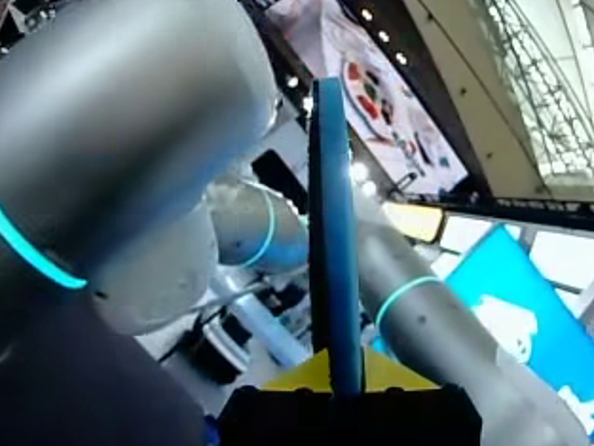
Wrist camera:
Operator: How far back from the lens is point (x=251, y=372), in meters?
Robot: 3.634 m
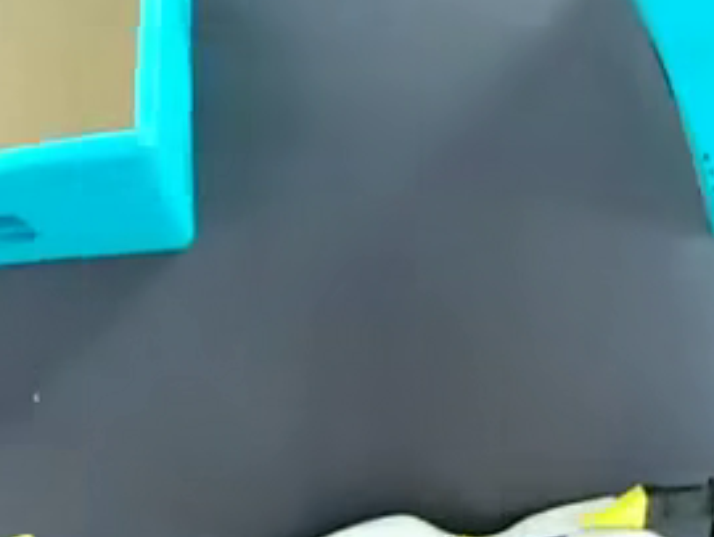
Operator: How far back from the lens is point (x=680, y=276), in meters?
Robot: 0.389 m
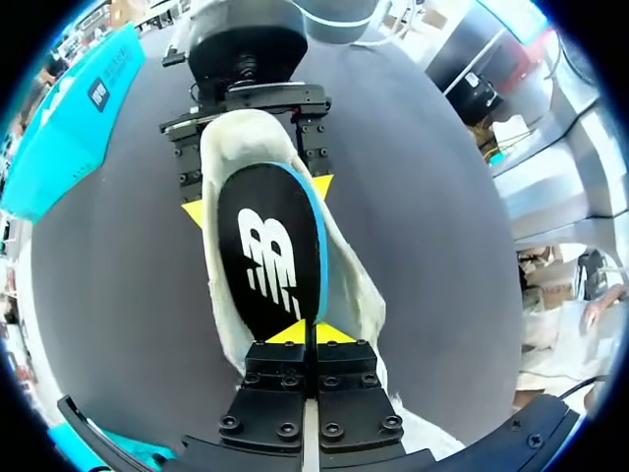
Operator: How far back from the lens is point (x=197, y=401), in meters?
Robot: 0.145 m
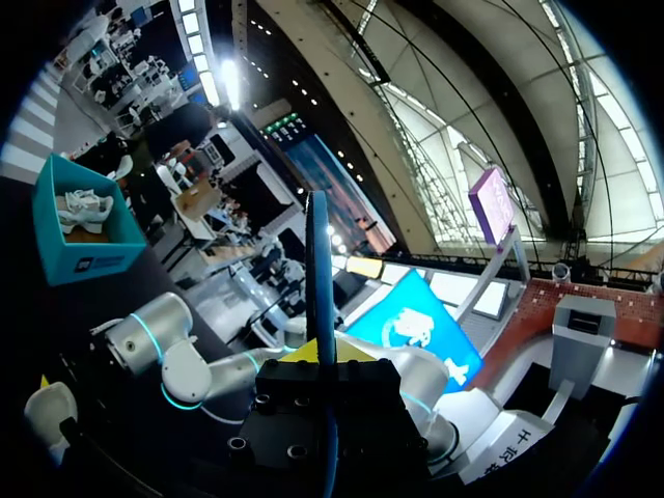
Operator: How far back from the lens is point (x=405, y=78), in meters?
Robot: 3.833 m
